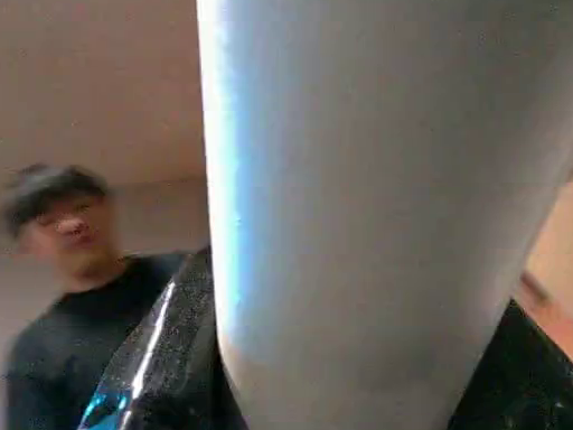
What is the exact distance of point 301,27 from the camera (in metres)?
0.041

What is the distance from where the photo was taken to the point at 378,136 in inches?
1.69

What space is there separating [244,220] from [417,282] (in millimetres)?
22

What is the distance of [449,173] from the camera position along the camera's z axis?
0.045 m

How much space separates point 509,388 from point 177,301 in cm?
5.5

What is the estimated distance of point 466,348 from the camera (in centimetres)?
6.3

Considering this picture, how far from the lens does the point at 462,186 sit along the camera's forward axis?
4.6 cm

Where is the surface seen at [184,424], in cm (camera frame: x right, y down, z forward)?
(-1.5, 3.0, 6.3)

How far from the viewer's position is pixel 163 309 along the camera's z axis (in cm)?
7.4

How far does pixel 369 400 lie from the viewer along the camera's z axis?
0.211ft

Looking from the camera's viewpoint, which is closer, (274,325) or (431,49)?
(431,49)

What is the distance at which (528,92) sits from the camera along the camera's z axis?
0.041 meters

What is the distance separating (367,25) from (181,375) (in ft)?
0.173

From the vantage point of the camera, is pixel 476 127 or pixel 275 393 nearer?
pixel 476 127

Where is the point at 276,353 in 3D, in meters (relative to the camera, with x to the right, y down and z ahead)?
(-0.002, 0.019, 0.062)

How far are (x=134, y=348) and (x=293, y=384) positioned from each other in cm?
2.6

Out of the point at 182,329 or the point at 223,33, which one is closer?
the point at 223,33
